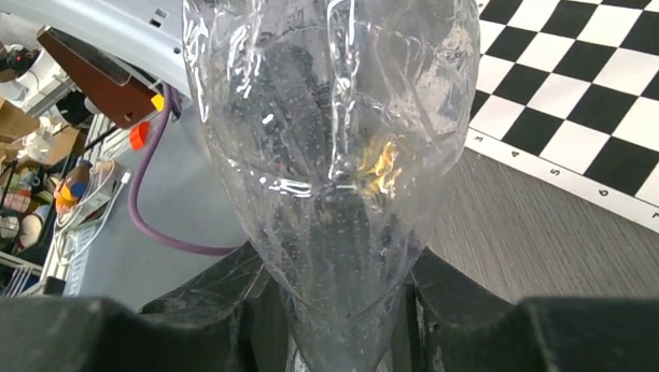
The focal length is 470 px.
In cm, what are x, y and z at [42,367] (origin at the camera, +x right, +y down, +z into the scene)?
(-2.0, 1.2, 3.3)

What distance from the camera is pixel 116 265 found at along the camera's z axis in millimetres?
636

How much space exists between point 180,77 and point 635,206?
350 mm

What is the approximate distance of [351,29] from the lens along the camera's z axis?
81 millimetres

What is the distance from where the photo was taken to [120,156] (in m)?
0.81

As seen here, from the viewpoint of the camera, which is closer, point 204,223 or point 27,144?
point 204,223

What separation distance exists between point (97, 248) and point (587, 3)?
2.248ft

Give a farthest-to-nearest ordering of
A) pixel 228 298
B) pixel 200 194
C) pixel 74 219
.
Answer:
pixel 74 219
pixel 200 194
pixel 228 298

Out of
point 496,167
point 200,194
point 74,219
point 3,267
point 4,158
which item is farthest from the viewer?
point 4,158

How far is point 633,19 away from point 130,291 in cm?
60.2

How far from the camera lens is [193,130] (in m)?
0.70

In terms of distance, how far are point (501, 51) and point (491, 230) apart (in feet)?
0.60

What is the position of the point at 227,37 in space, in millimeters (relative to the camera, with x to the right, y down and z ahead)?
(-19, -27, 85)

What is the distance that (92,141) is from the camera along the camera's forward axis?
3.074 ft

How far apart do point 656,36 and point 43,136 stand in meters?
3.21

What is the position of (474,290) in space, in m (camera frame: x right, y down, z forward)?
(0.026, 0.019, 0.083)

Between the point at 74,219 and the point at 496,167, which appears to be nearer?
the point at 496,167

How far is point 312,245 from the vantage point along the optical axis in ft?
0.29

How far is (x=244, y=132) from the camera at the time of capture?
0.08m

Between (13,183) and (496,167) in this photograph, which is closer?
(496,167)

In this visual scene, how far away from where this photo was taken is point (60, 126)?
2.87 metres

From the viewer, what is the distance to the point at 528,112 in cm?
37.6

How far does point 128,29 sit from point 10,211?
8.469 feet
